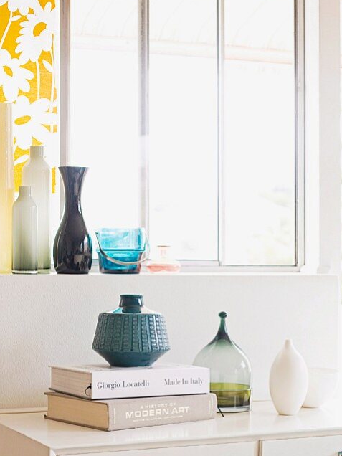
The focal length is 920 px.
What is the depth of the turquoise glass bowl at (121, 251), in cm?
236.9
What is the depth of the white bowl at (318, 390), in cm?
236.3
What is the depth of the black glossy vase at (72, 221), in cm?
230.5
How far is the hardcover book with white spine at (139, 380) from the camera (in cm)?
201.0
